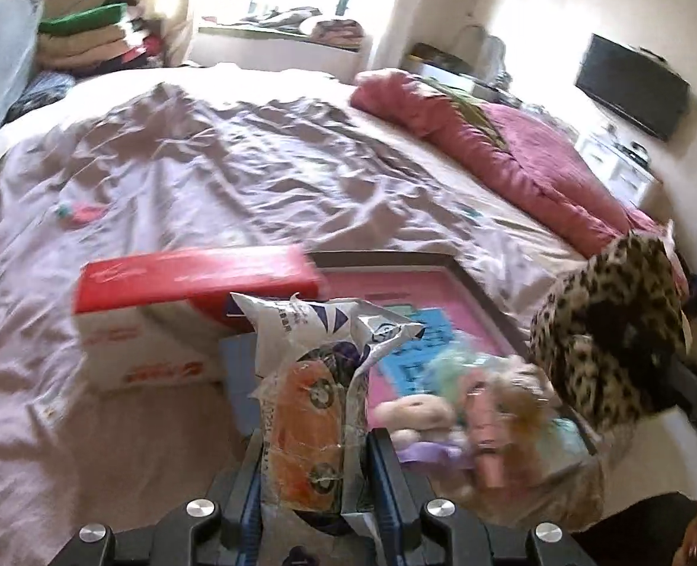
Does the gap between the lens and the white plastic package at pixel (320, 381) exceed 70 mm?
yes
Does the gap between the lens and the rolled pink blanket at pixel (504, 150) exceed 500 mm?
yes
Does the gap between the lens and the wrinkled lilac bedsheet at pixel (208, 168) exceed 1100 mm?
no
